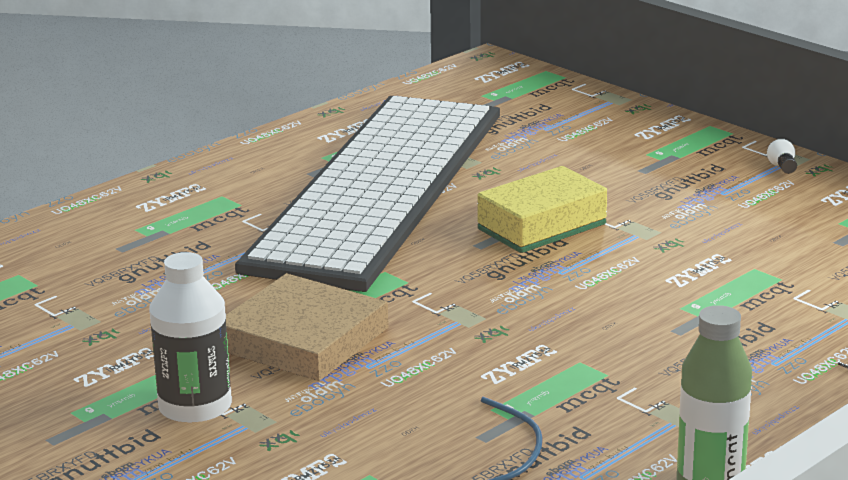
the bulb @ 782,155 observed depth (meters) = 1.9
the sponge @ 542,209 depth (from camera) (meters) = 1.8
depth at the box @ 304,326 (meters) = 1.6
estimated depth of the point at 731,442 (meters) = 1.4
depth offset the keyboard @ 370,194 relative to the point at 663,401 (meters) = 0.3
